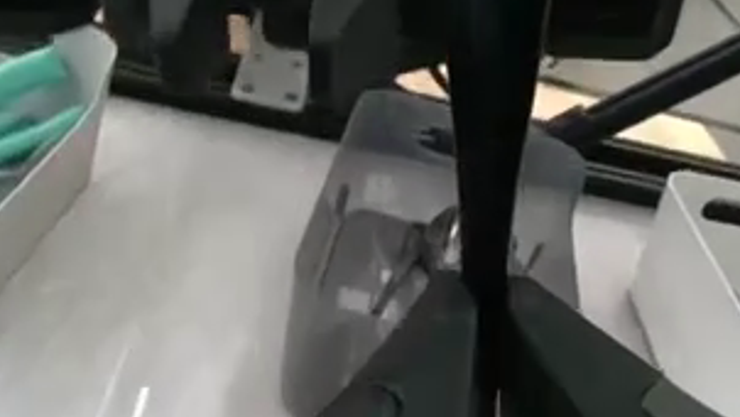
The difference in camera distance, the spot at pixel (67,401) minus the spot at pixel (501,35), is 25.3 cm.
The nearer to the camera, of the spot at pixel (278,268) and the spot at pixel (314,305), is the spot at pixel (314,305).
The distance between the lens and the spot at pixel (268,234) is 46.5 cm.
